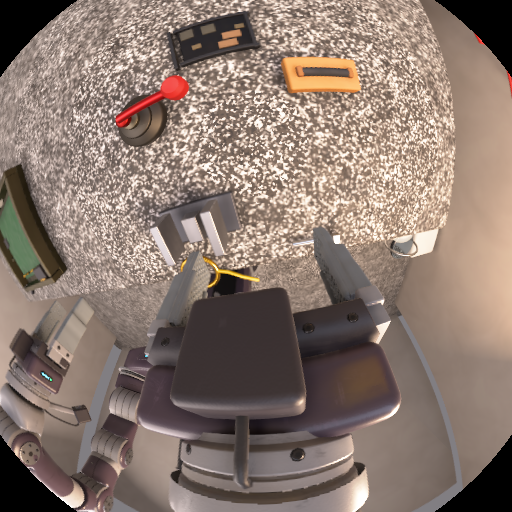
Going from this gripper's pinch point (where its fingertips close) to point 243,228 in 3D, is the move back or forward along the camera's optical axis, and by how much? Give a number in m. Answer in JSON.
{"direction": "forward", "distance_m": 0.223}

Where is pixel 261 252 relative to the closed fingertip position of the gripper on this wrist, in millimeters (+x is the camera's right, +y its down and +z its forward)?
(10, -5, 257)

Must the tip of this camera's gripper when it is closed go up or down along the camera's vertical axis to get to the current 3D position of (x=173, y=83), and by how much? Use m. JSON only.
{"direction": "up", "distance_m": 0.214}

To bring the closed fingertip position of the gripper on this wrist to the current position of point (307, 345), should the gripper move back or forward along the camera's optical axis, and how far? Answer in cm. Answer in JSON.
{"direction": "back", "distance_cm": 10.0}

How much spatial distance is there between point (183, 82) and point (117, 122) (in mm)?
120

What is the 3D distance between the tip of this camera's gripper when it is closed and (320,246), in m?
0.053

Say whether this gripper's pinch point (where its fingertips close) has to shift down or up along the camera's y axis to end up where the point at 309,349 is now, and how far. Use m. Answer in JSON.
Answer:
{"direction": "down", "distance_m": 0.035}

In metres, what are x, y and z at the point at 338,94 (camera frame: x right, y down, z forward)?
(0.148, -0.290, 0.226)

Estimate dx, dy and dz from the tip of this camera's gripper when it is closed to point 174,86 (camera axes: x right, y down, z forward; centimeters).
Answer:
(-10.4, -21.0, -0.7)

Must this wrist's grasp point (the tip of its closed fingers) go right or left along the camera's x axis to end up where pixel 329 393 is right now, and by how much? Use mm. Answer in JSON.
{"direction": "right", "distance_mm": 20}

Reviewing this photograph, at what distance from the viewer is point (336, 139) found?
0.912ft

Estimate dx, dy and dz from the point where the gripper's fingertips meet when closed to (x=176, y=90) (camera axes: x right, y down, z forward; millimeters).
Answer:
(-102, -206, -2)

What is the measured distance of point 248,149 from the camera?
293mm

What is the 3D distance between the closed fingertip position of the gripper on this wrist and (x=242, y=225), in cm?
22.9

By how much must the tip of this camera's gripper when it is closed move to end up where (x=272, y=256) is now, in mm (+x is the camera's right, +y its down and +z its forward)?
(35, 4, 263)

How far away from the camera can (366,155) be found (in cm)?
29.0

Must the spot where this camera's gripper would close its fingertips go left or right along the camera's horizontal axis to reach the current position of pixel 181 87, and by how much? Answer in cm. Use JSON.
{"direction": "left", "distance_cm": 9.6}

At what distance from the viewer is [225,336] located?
0.044 m
